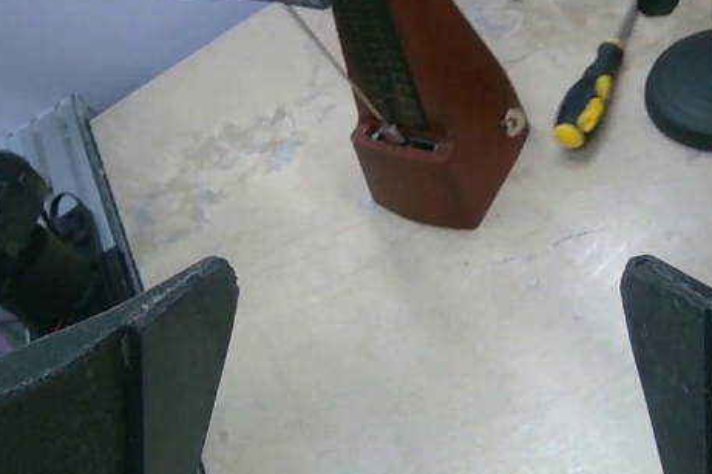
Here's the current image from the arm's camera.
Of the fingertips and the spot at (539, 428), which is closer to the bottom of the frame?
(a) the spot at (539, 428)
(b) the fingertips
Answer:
(a) the spot at (539, 428)
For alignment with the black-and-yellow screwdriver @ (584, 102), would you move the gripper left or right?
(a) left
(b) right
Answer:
(b) right
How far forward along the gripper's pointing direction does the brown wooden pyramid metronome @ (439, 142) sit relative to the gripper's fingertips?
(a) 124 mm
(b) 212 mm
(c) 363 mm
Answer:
(b) 212 mm
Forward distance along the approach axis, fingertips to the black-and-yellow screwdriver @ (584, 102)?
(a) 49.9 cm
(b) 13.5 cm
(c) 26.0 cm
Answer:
(c) 26.0 cm
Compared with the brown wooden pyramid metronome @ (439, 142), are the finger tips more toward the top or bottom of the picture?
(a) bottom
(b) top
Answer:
(a) bottom
